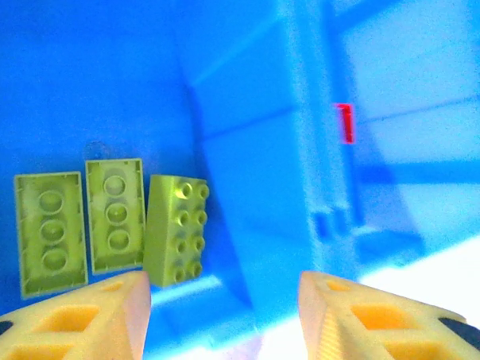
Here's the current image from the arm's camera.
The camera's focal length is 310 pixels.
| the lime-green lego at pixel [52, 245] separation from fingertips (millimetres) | 120 |
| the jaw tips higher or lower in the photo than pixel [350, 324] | higher |
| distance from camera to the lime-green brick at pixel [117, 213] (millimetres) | 182 |
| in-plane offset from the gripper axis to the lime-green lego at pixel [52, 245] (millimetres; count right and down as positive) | [-93, 38] |
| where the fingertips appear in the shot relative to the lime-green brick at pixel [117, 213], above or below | below |
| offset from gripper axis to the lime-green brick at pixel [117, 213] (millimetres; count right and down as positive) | [-61, 30] |
